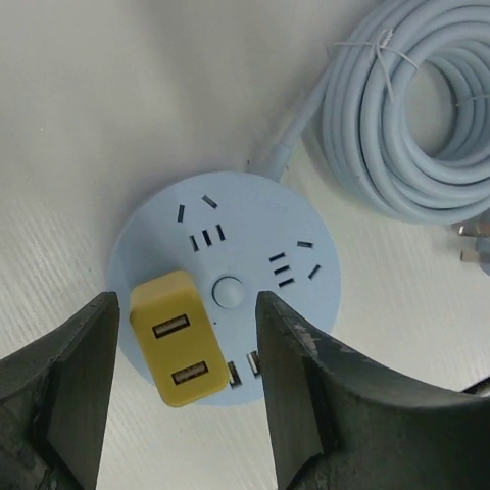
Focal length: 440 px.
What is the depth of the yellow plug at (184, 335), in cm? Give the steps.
True span ≈ 2.4 cm
Opposite edges: (143, 352), (210, 326)
Span in the image = √((210 - 143)² + (352 - 326)²) = 72 px
Distance = focal length · true span / span in the image = 440 · 2.4 / 72 = 14.7 cm
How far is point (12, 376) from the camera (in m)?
0.080
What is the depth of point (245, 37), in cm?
21.4
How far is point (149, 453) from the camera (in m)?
0.231
